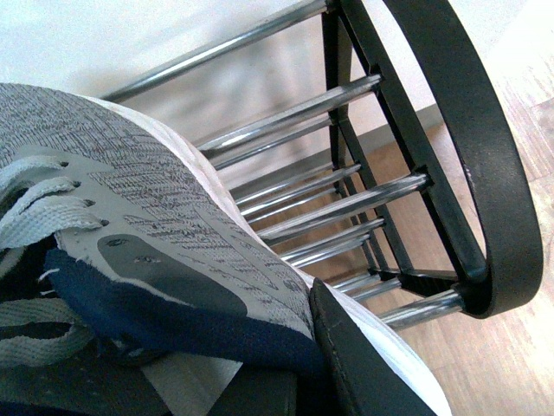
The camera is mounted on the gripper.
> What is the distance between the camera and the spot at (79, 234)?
The spot at (79, 234) appears at a camera distance of 8.0 centimetres.
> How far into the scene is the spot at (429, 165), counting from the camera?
In camera coordinates, the spot at (429, 165) has a depth of 16.9 centimetres.
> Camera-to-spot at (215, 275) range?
The distance from the camera to the spot at (215, 275) comes out to 7.7 centimetres.
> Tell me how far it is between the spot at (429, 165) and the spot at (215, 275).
As the crow flies, the spot at (429, 165) to the spot at (215, 275) is 13.3 centimetres.
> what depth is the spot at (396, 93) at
Along the camera's viewing axis, the spot at (396, 93) is 18.0 centimetres out.
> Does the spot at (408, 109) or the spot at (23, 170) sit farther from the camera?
Of the spot at (408, 109) and the spot at (23, 170), the one farther from the camera is the spot at (408, 109).
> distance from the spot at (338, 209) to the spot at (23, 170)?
The distance separating the spot at (338, 209) and the spot at (23, 170) is roughly 13.7 centimetres.
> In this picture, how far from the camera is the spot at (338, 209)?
The z-distance from the camera to the spot at (338, 209) is 18.5 centimetres.
